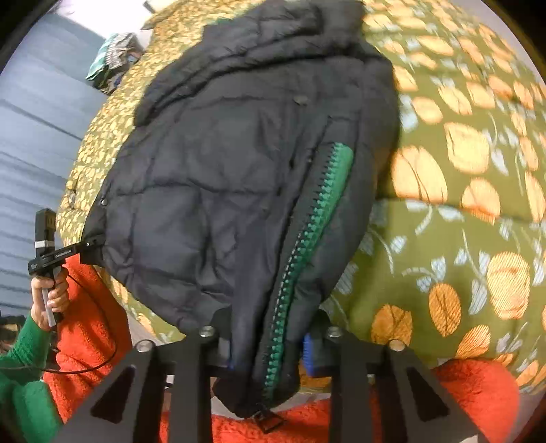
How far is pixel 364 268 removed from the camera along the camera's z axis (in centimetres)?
12.4

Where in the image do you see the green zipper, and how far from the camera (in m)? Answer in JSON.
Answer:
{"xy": [307, 245], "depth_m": 0.085}

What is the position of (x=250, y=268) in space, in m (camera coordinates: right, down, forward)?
(-0.008, 0.014, 0.089)

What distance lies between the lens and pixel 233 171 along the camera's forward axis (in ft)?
0.516

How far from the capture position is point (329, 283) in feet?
0.295

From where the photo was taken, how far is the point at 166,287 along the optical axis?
16.3cm

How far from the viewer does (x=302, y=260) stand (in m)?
0.085

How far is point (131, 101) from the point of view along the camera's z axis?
0.516m

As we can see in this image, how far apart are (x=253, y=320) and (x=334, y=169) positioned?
75mm

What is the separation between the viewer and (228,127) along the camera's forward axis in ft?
0.564

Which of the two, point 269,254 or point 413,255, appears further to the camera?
point 413,255

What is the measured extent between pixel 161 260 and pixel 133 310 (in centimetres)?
15.3

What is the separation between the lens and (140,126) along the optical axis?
0.340 meters

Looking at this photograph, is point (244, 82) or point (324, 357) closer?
point (324, 357)

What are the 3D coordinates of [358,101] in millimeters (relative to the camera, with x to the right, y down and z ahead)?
(61, -93, 113)

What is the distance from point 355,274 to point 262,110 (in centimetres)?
15.1

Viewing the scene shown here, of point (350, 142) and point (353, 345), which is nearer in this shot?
point (353, 345)

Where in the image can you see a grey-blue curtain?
(37, 129)

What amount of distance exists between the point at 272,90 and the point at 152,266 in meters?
0.198
